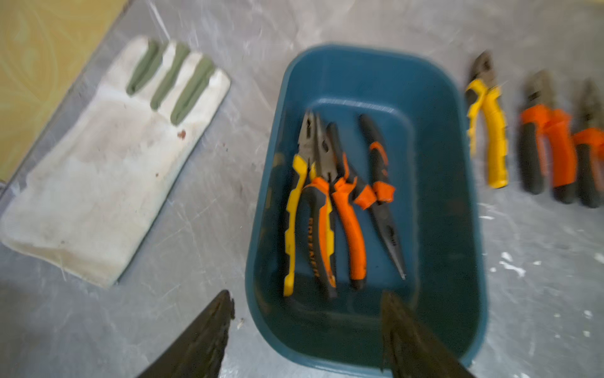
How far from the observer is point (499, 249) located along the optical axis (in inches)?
8.46

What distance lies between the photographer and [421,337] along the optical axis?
67mm

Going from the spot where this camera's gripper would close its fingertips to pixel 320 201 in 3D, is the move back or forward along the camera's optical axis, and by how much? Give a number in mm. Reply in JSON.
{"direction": "forward", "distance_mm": 93}

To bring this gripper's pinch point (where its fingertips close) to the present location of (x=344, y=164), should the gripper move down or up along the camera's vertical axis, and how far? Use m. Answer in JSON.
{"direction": "up", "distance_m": 0.068}

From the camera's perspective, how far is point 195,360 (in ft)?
0.240

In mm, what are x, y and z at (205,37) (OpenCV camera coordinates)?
(-133, -185, 286)

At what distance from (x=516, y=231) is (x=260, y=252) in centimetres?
26.2

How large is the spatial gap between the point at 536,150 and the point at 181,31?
1.508 feet

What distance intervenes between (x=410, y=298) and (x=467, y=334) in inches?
2.29

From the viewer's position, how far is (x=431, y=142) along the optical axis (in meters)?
0.216

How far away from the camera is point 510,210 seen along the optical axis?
0.744 feet

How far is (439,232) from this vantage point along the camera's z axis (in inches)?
7.32

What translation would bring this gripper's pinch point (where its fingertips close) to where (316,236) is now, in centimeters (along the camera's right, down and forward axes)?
(1.1, -0.8, 8.2)

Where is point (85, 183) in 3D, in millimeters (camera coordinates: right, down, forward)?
(-220, 1, 212)

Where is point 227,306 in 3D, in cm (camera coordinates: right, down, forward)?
(-4.3, 6.5, 11.8)

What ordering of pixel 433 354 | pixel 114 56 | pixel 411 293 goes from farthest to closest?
pixel 114 56
pixel 411 293
pixel 433 354

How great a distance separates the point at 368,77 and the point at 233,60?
17.5 cm

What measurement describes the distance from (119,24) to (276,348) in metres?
0.413

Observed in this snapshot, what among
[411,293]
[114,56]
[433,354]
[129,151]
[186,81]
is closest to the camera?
[433,354]

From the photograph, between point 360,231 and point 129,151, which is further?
point 129,151

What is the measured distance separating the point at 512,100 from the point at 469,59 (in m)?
0.075

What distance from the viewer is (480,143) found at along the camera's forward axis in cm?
25.1

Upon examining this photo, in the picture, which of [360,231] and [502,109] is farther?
[502,109]

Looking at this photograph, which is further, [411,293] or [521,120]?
[521,120]

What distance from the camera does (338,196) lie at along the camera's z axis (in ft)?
0.665

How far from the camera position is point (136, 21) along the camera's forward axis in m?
0.291

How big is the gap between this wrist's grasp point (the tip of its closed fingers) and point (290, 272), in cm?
9.4
